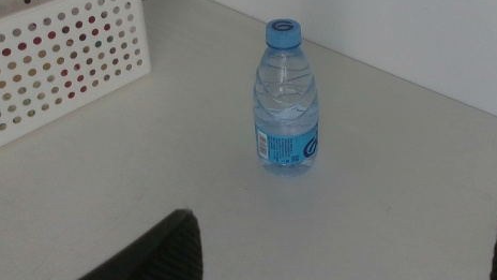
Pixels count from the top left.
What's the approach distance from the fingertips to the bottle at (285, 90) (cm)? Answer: 31.8
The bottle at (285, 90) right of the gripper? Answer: no
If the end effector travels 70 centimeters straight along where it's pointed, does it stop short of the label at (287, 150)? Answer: no
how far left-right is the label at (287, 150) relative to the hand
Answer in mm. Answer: left: 42
